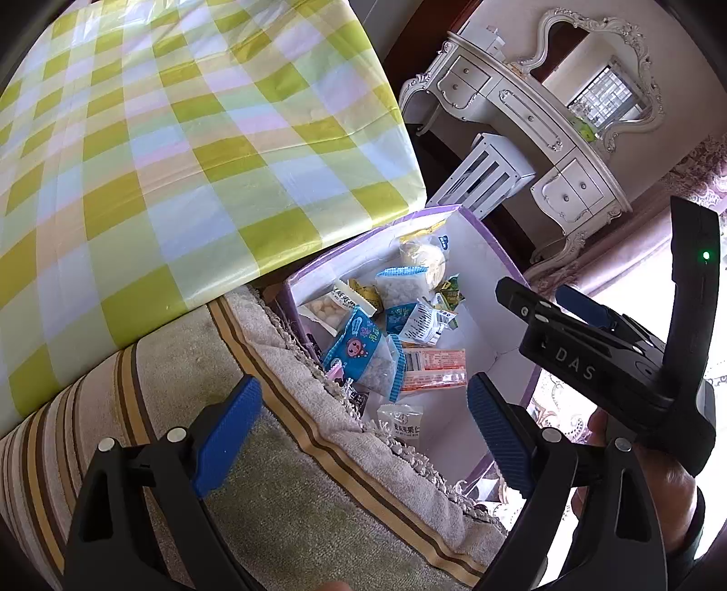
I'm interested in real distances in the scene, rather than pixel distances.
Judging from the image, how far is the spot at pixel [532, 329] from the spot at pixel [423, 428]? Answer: 263 mm
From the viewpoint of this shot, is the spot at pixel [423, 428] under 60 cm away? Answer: yes
